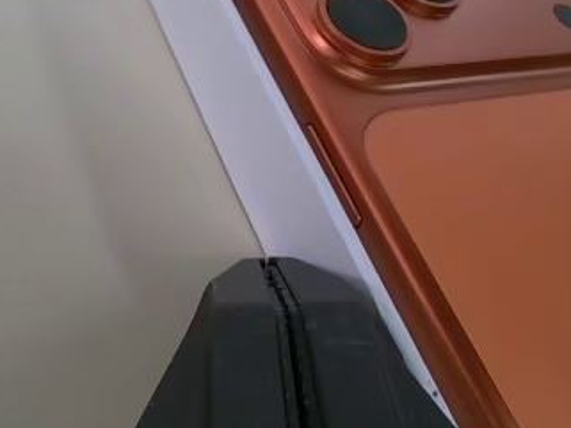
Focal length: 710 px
nearer to lens (point (502,222) / point (370,317))	Point (370,317).
point (109,187) depth value	10.8 cm.
point (121,45)-point (402,198) closer to camera	Point (402,198).
